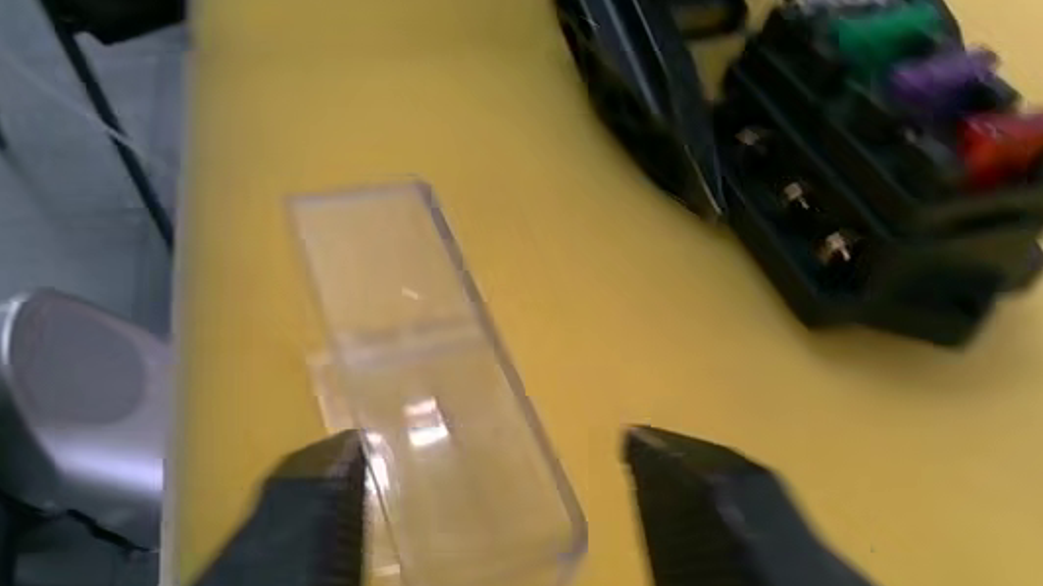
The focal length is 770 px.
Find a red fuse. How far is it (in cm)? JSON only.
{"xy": [1004, 146], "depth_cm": 12.7}
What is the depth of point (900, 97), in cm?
13.8
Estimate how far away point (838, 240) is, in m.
0.146
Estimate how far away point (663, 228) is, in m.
0.168
